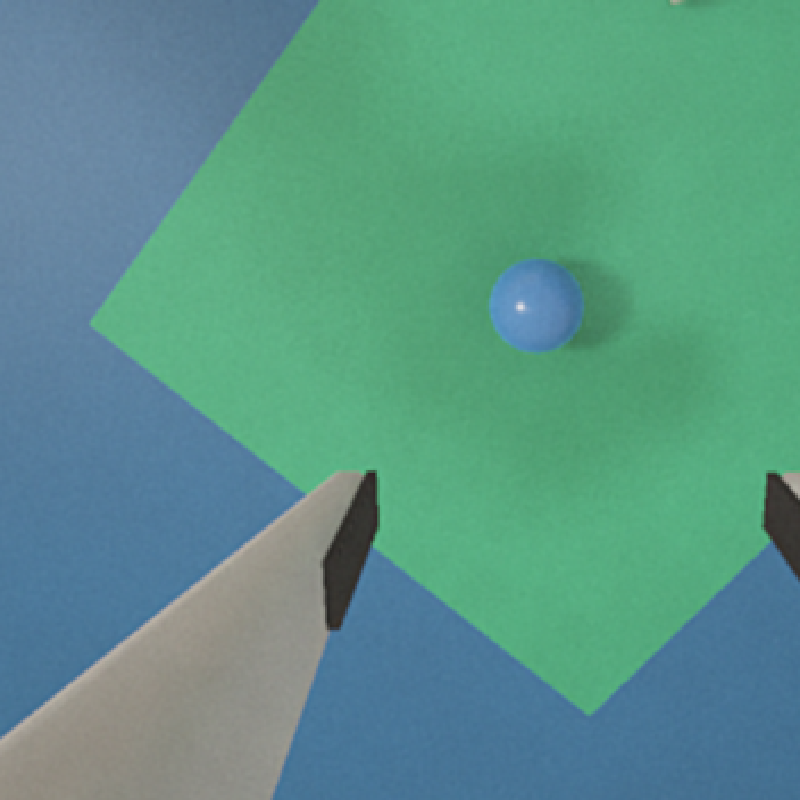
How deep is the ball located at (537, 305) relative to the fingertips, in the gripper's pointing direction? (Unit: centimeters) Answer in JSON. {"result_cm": 23.1}
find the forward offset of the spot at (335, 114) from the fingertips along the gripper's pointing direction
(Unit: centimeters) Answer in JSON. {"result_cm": 27.8}
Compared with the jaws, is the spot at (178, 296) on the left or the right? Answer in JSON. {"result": "left"}
